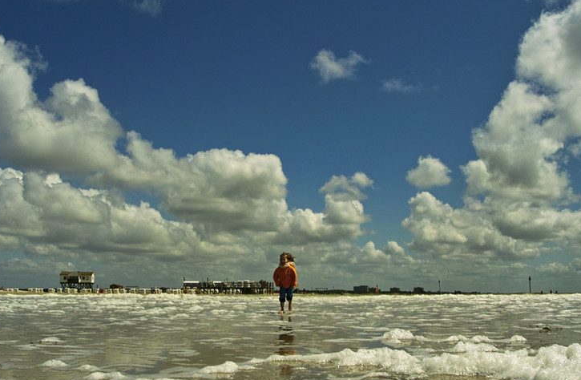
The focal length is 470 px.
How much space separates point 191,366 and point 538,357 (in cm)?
549

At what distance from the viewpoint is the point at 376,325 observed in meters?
15.2

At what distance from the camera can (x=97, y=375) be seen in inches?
261

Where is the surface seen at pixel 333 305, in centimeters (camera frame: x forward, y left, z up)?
(3270, -309, -821)

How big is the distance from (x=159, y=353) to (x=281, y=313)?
12020 mm

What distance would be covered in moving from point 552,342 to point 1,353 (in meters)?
11.2

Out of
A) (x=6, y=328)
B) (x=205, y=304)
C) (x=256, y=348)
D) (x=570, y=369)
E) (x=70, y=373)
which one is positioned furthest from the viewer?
(x=205, y=304)

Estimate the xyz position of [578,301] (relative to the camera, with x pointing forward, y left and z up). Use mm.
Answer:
(39560, -25545, -9970)

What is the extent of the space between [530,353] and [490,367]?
6.98ft

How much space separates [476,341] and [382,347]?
2471mm

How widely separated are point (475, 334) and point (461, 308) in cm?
1694

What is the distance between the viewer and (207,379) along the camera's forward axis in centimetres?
643

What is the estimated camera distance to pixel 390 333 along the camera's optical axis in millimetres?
11439

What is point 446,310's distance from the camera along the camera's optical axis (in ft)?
80.5

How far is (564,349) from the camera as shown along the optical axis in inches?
320

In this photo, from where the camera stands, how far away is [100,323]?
53.0 feet

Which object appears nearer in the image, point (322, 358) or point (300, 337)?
point (322, 358)

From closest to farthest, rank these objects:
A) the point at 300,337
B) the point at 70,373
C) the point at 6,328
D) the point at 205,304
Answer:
the point at 70,373 < the point at 300,337 < the point at 6,328 < the point at 205,304

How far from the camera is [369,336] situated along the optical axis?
1172cm

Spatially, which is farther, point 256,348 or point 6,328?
point 6,328

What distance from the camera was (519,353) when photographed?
7.92 meters

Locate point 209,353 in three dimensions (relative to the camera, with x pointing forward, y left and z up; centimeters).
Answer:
(870, 147, -303)

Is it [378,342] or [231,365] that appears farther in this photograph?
[378,342]
